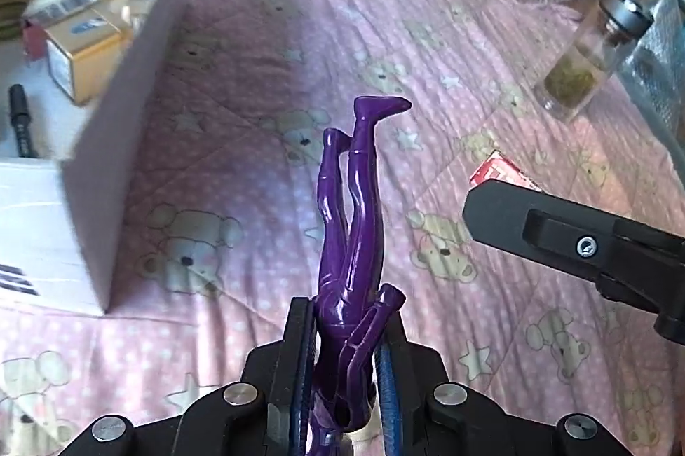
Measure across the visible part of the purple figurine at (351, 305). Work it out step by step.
True size ≈ 2.2 cm
Endpoints: (315, 304), (399, 308)
Apparent size = √((399 − 315)² + (308 − 304)²) = 84 px
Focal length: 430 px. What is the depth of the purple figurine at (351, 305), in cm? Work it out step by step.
Distance from the camera = focal length × true size / apparent size = 430 × 2.2 / 84 = 11.3 cm
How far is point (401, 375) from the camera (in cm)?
8.6
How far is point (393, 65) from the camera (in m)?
0.421
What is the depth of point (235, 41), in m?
0.358
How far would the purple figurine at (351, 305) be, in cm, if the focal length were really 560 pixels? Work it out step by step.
Distance from the camera = focal length × true size / apparent size = 560 × 2.2 / 84 = 14.7 cm
